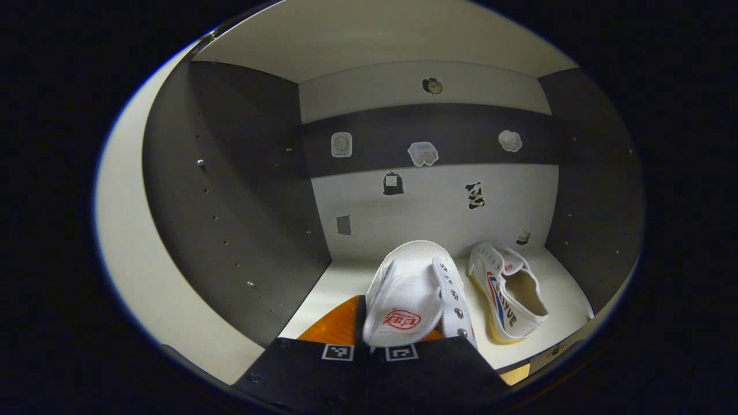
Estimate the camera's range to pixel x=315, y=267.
Maybe 32.9 cm.

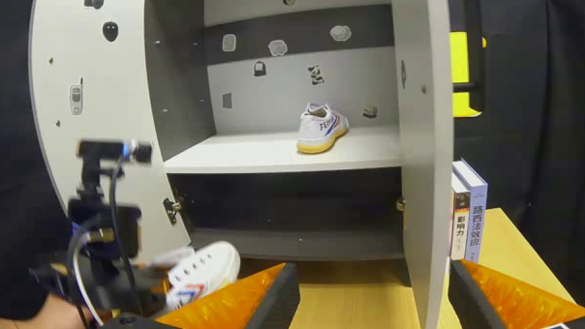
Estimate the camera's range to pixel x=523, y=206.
Maybe 91.7 cm.

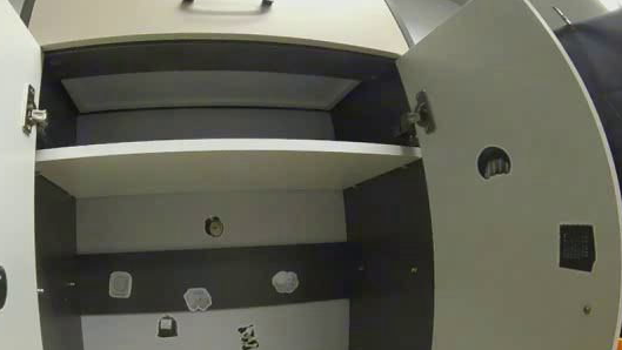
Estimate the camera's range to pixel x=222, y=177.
Maybe 55.6 cm.

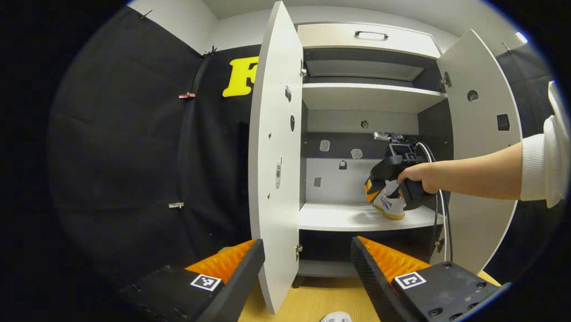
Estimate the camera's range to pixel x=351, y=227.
Maybe 43.0 cm.

